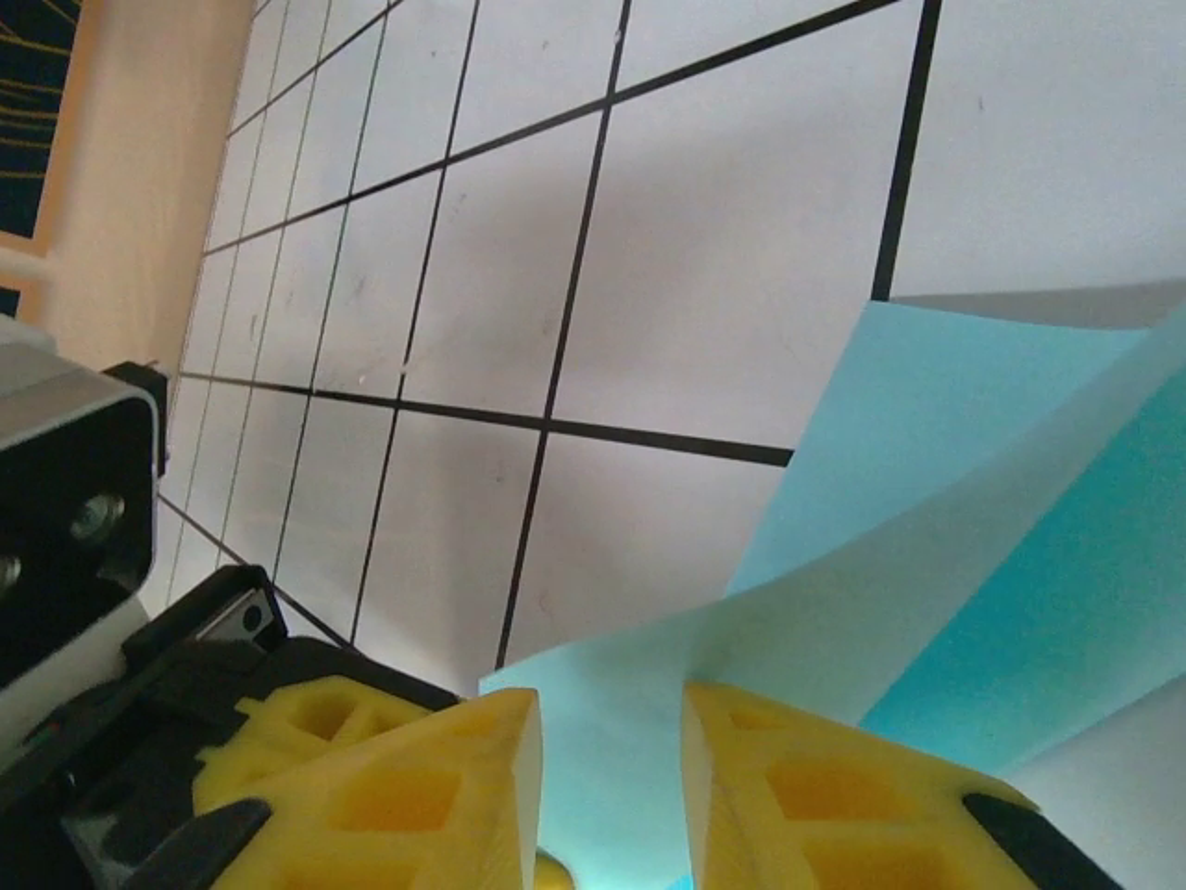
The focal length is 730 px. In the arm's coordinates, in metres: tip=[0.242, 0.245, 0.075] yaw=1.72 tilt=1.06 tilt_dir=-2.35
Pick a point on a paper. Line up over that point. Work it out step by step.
Paper: at (623, 844)
Going straight down, the gripper lands at: (650, 720)
Gap right in the image: about -0.019 m
Gap up in the image: about -0.019 m
Image right, in the arm's axes = (cos(yaw), sin(yaw)) = (cos(1.72), sin(1.72)) = (-0.149, 0.989)
Image up, in the arm's axes = (-sin(yaw), cos(yaw)) = (-0.989, -0.149)
Move = gap right * image right + gap up * image up = -0.019 * (-0.149, 0.989) + (-0.019) * (-0.989, -0.149) = (0.022, -0.016) m
Target = tip + move = (0.242, 0.245) + (0.022, -0.016) = (0.264, 0.229) m
Length of the move = sqrt(0.022^2 + (-0.016)^2) = 0.027 m
Lined up before moving (within 0.02 m)? 0.027 >= 0.02, so no
